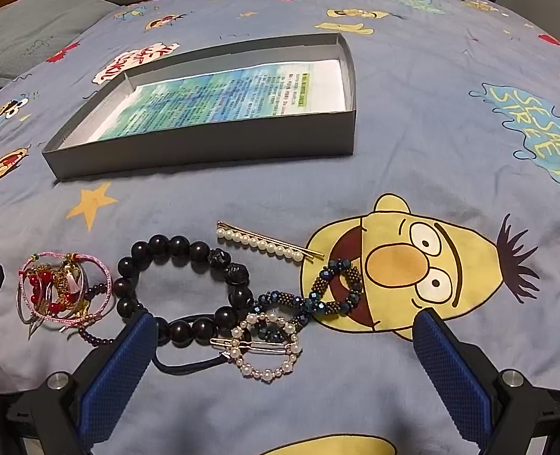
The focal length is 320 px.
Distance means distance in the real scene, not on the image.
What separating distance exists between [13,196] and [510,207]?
0.465m

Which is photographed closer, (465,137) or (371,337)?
(371,337)

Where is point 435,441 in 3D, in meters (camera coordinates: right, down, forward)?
(0.082, 0.113, 0.123)

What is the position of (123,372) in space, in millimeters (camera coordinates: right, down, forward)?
(-47, 44, 80)

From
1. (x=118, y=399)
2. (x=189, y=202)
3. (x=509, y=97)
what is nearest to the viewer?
(x=118, y=399)

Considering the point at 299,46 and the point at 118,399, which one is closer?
the point at 118,399

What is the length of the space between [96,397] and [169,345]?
11.9cm

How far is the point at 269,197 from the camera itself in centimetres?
20.3

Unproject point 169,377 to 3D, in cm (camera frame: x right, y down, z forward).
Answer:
(-6.5, 8.9, 16.5)

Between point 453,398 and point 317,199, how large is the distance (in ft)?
0.476

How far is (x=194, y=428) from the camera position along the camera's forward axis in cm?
14.8

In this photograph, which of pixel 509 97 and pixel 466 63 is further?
pixel 466 63

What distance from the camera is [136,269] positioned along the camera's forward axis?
0.199 m

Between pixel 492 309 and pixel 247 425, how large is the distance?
0.515 feet

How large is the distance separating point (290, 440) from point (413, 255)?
0.127 meters

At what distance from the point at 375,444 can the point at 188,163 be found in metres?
0.227

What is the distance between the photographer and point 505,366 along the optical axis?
0.137 m

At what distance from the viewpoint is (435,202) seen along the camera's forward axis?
0.187m

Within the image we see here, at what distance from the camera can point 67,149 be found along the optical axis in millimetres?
233

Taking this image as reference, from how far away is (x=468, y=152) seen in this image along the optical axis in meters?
0.215

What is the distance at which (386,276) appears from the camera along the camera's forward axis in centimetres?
17.5

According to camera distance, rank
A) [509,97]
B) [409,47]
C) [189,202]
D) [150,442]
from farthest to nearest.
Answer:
[409,47], [509,97], [189,202], [150,442]

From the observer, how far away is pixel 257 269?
19.0 cm
